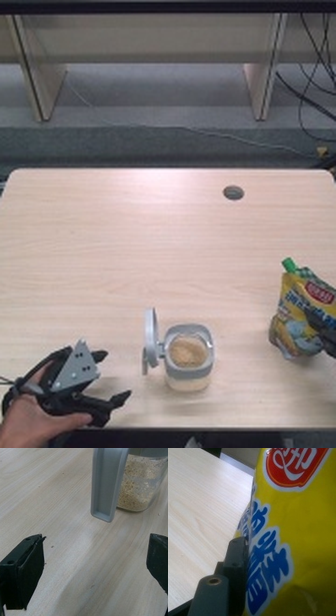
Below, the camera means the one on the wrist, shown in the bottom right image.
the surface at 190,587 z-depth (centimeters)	20.8
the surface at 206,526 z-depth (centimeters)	31.4
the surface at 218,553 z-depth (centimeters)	27.1
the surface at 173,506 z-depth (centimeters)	33.5
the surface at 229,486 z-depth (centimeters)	49.2
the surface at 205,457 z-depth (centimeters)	63.8
